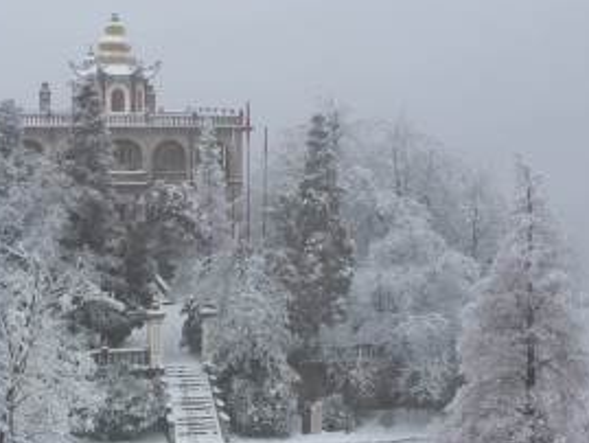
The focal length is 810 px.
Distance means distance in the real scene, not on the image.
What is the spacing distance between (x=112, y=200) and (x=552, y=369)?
43.6 feet

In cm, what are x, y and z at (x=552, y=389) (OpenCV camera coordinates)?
(456, 299, 1522)

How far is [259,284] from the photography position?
24.9m

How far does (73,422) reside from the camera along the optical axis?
10.6 meters

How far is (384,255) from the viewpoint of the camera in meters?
25.3

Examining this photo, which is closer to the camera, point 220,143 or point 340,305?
point 340,305

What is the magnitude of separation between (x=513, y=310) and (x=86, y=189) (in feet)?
41.3

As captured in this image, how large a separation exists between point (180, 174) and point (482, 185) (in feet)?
58.0

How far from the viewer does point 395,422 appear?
25610 mm

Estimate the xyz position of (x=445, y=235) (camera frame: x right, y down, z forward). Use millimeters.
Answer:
(5063, 482, 28594)

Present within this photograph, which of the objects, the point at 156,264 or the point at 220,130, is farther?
the point at 220,130

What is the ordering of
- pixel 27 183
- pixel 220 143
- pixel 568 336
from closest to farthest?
pixel 568 336, pixel 27 183, pixel 220 143

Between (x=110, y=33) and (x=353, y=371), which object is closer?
(x=353, y=371)

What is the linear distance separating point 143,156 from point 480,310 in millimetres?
27932

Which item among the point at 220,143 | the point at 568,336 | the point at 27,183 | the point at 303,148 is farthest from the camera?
the point at 220,143

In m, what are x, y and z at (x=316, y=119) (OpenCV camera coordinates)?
(0.62, -3.13, 25.21)

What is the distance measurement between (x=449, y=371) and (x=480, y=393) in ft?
30.7

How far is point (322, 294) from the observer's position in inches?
980

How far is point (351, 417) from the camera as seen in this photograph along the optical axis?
25047mm

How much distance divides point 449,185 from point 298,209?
251 inches

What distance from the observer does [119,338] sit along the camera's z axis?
2352cm

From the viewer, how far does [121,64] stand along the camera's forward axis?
43305 millimetres

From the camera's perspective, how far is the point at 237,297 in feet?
79.2
